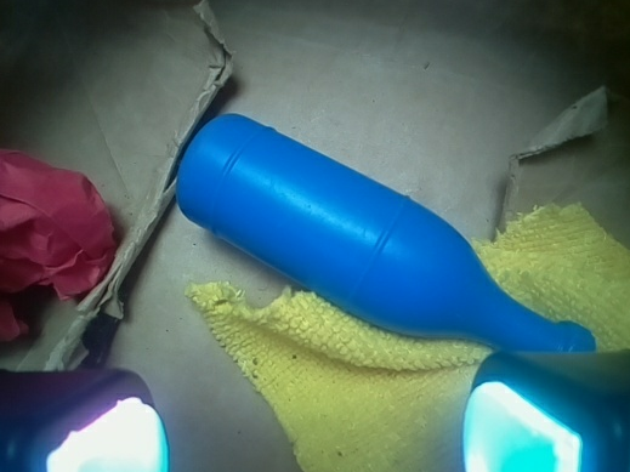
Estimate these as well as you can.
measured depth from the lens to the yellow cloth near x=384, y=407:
109 millimetres
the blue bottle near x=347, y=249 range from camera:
101 millimetres
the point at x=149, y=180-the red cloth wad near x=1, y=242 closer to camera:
The red cloth wad near x=1, y=242
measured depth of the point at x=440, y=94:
144 millimetres
